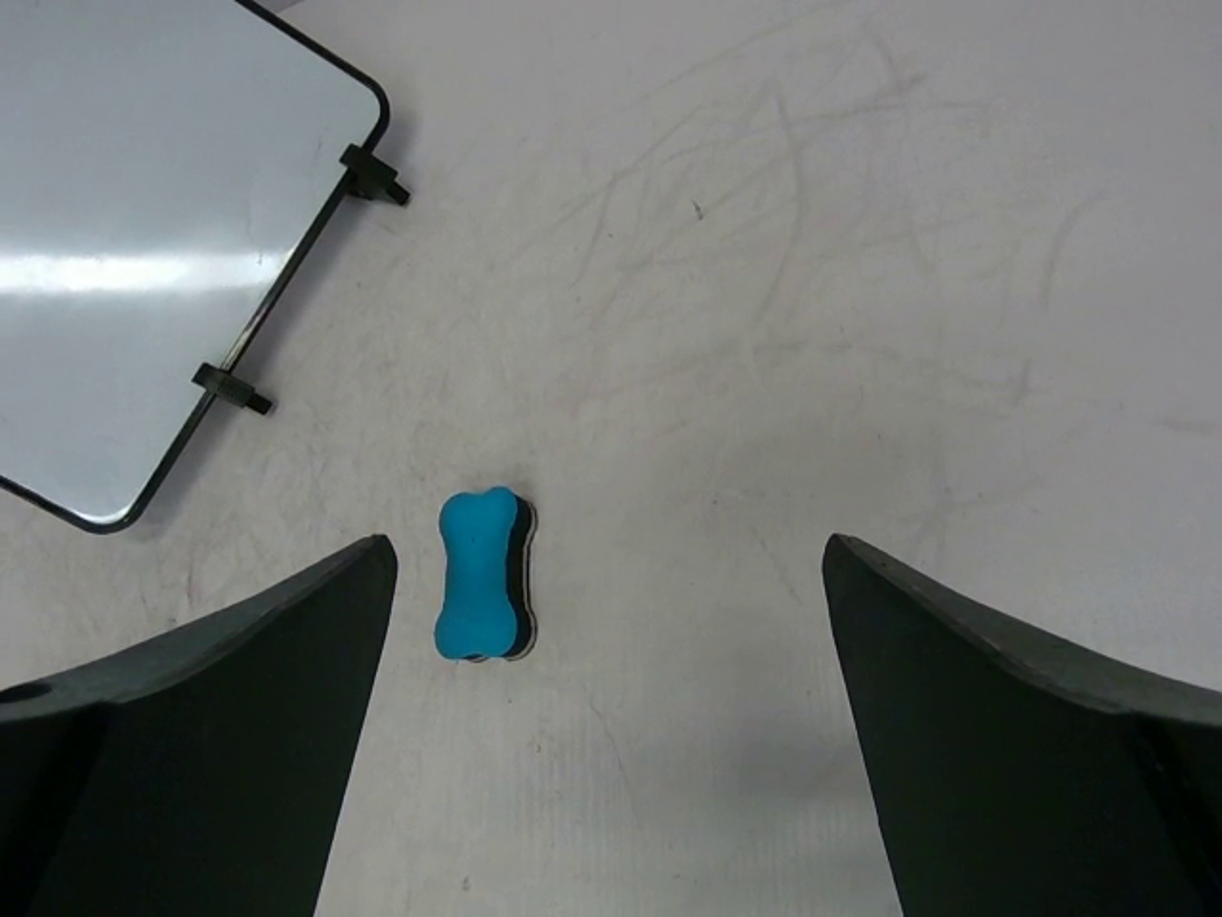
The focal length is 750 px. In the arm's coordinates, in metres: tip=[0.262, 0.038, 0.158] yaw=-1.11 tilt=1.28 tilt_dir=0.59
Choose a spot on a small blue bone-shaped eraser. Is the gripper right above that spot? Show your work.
Small blue bone-shaped eraser: at (485, 621)
Where the gripper would land: (762, 649)
Gap right in the picture ≈ -0.108 m
Gap up in the picture ≈ 0.014 m
Picture right, in the arm's axes = (cos(yaw), sin(yaw)) = (cos(-1.11), sin(-1.11)) = (0.445, -0.896)
Picture up, in the arm's axes = (-sin(yaw), cos(yaw)) = (0.896, 0.445)
Move = gap right × picture right + gap up × picture up = -0.108 × (0.445, -0.896) + 0.014 × (0.896, 0.445) = (-0.036, 0.103) m
Target = tip + move = (0.262, 0.038) + (-0.036, 0.103) = (0.226, 0.141) m
Length of the move = √((-0.036)² + 0.103²) = 0.109 m
Lined up (within 0.02 m)? 0.109 ≥ 0.02, so no
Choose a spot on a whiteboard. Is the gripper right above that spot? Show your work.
Whiteboard: at (180, 132)
Where the gripper would land: (762, 649)
Gap right in the picture ≈ -0.289 m
Gap up in the picture ≈ 0.288 m
Picture right, in the arm's axes = (cos(yaw), sin(yaw)) = (cos(-1.11), sin(-1.11)) = (0.445, -0.896)
Picture up, in the arm's axes = (-sin(yaw), cos(yaw)) = (0.896, 0.445)
Move = gap right × picture right + gap up × picture up = -0.289 × (0.445, -0.896) + 0.288 × (0.896, 0.445) = (0.129, 0.387) m
Target = tip + move = (0.262, 0.038) + (0.129, 0.387) = (0.391, 0.425) m
Length of the move = √(0.129² + 0.387²) = 0.408 m
Lined up (within 0.02 m)? 0.408 ≥ 0.02, so no
